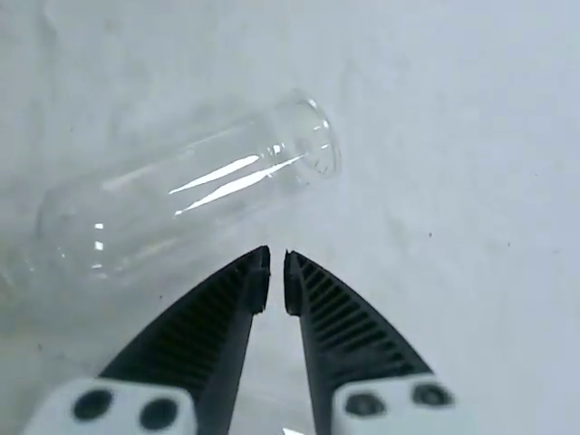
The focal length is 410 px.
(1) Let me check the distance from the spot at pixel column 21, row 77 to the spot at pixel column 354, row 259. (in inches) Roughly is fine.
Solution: ~6in.
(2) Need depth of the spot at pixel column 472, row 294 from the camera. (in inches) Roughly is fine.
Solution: ~8in.
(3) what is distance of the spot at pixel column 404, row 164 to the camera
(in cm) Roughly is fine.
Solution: ~20cm.
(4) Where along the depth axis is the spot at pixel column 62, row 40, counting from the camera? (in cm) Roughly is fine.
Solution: ~17cm.
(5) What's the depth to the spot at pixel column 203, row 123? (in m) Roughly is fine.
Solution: ~0.18m.
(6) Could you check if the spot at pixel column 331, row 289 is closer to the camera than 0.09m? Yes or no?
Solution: No.
